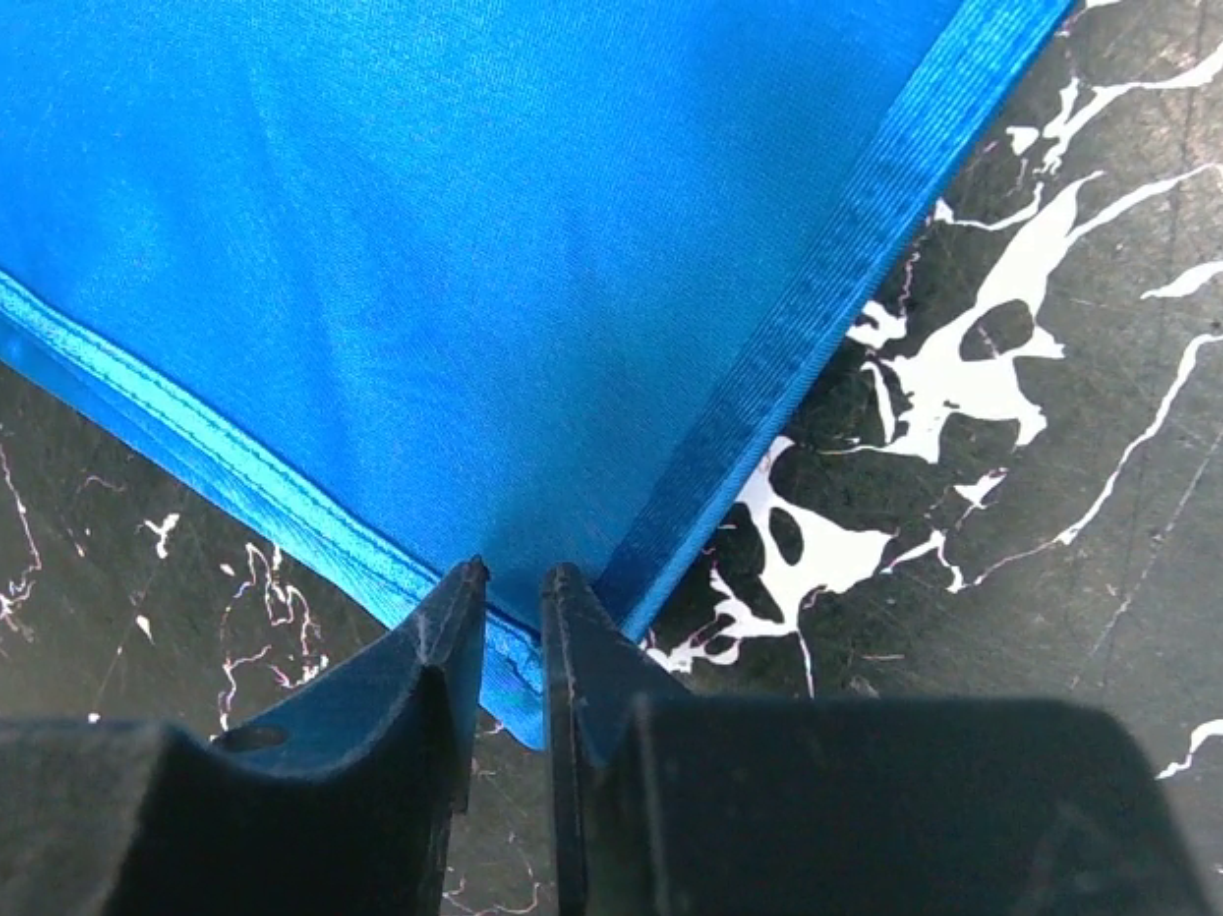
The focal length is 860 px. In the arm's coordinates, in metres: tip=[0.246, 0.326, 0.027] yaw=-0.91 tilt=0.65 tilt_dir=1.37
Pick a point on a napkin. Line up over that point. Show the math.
Napkin: at (406, 236)
Where the gripper would land: (518, 570)
Offset right in the picture ≈ -0.021 m
Offset up in the picture ≈ 0.057 m
Picture right, in the arm's axes = (cos(yaw), sin(yaw)) = (cos(-0.91), sin(-0.91)) = (0.614, -0.790)
Picture up, in the arm's axes = (-sin(yaw), cos(yaw)) = (0.790, 0.614)
Move = offset right · picture right + offset up · picture up = -0.021 · (0.614, -0.790) + 0.057 · (0.790, 0.614) = (0.032, 0.052) m
Target = tip + move = (0.246, 0.326) + (0.032, 0.052) = (0.278, 0.378) m
Length of the move = √(0.032² + 0.052²) = 0.061 m
Lined up before moving (within 0.02 m)? 0.061 ≥ 0.02, so no
